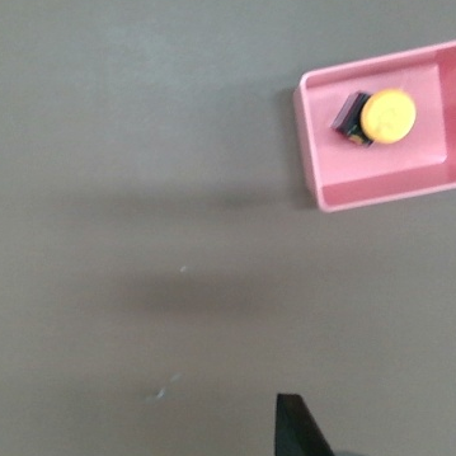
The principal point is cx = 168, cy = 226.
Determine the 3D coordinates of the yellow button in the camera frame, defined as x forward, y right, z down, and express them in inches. (14.3, 6.4, -3.4)
